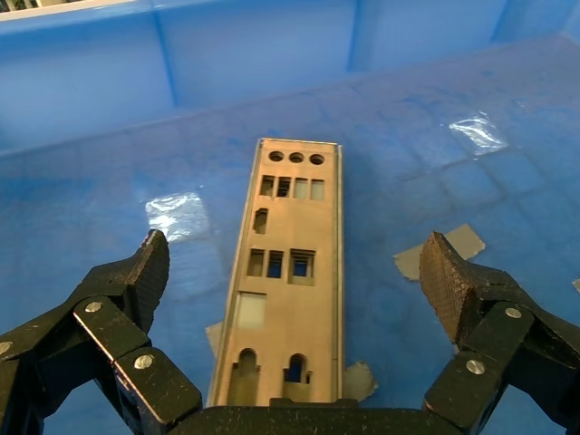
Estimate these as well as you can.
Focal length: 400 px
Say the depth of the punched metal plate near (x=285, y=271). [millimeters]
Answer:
171 millimeters
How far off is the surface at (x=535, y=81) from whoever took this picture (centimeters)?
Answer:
28.8 centimeters
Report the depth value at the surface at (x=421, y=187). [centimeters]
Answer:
22.3 centimeters
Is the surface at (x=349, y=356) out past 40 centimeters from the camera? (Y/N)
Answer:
N
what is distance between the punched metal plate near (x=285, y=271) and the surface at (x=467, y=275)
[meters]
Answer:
0.073 meters
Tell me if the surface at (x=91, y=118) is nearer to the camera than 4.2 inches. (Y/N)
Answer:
N
